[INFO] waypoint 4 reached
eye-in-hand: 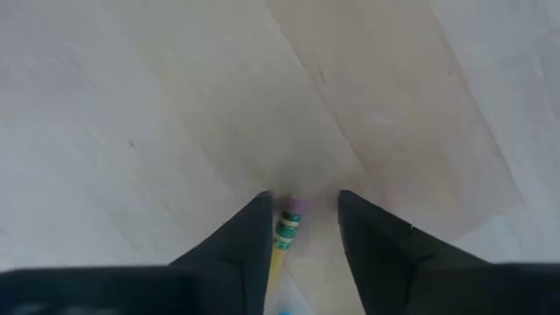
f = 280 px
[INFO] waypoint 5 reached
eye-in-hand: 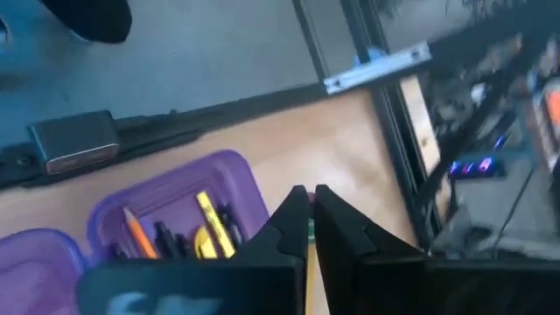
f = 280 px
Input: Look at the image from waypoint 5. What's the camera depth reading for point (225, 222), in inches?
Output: 10.7
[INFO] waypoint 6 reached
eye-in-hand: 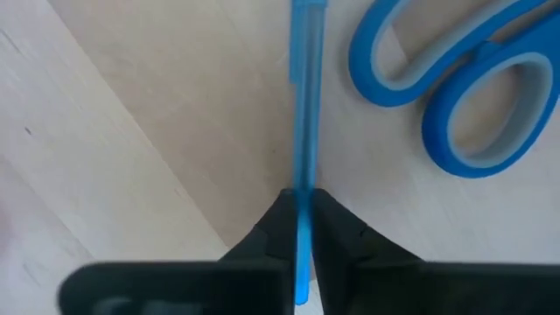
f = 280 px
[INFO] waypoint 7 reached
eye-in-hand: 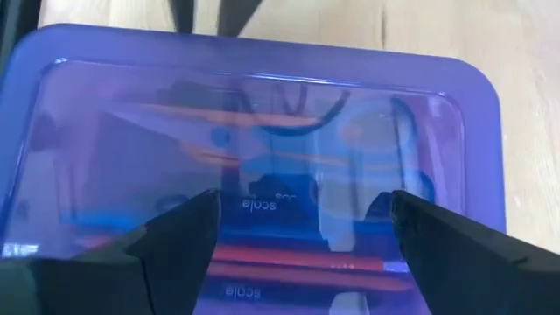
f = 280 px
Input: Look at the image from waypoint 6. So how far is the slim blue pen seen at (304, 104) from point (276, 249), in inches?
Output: 1.8
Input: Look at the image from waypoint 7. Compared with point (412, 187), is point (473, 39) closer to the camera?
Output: No
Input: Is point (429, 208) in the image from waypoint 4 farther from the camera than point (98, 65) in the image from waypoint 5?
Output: No
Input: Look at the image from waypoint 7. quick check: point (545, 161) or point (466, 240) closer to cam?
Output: point (466, 240)
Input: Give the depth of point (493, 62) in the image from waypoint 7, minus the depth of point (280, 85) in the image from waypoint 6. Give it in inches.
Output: 3.4
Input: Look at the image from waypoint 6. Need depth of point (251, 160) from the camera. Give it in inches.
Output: 3.6
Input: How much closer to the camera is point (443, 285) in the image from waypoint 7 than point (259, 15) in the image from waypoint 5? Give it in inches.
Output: 10.5
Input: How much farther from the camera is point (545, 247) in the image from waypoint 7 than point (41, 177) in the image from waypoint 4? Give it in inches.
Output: 2.1
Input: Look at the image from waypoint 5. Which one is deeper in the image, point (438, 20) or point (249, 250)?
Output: point (438, 20)
